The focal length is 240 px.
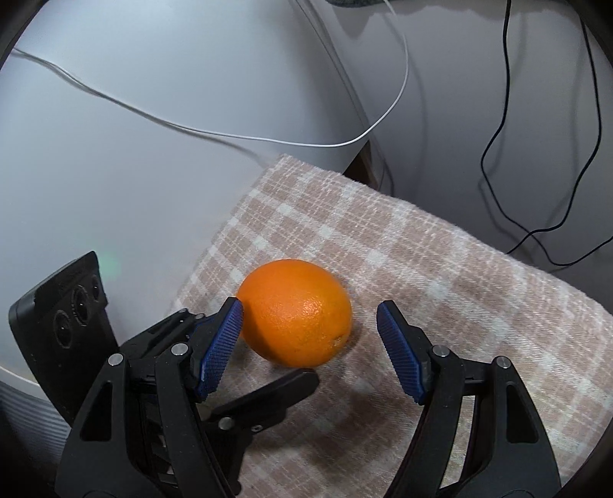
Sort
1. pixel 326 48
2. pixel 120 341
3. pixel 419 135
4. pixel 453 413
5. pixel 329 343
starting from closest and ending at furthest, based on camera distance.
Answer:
pixel 453 413
pixel 329 343
pixel 120 341
pixel 326 48
pixel 419 135

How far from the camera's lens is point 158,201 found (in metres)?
0.198

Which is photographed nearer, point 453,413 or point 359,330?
point 453,413

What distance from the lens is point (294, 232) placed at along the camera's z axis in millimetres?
201

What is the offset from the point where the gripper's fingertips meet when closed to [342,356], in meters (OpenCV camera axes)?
(0.021, 0.038, 0.010)

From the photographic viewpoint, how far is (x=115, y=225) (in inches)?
6.77

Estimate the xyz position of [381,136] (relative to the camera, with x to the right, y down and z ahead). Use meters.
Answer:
(0.124, -0.180, 0.360)

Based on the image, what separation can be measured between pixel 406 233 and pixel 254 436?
194mm

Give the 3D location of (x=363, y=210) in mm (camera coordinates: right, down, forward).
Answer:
(42, -24, 177)

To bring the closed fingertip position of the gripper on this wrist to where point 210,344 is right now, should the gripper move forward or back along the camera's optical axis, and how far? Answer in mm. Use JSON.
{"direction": "back", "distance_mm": 46}

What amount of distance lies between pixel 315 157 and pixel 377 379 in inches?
11.21

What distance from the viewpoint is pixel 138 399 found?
0.056 metres

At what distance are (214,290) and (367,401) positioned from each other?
17.1 centimetres

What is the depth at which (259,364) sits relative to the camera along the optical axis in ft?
0.533

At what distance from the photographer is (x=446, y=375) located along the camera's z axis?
0.190ft

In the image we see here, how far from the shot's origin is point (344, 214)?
184mm

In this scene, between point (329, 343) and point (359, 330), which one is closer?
point (329, 343)

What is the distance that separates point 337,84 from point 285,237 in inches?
9.63

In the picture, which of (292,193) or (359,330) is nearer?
(359,330)

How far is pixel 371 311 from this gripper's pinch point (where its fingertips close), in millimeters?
43

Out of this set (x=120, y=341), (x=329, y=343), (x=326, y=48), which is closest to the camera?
(x=329, y=343)

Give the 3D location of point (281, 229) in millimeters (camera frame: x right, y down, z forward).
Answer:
(-24, -11, 210)

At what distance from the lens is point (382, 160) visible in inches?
16.46

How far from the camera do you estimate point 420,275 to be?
0.448 ft

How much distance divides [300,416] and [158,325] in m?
0.131

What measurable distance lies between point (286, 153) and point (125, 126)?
193mm

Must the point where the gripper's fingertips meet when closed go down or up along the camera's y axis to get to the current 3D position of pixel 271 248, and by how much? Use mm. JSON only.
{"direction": "up", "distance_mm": 31}
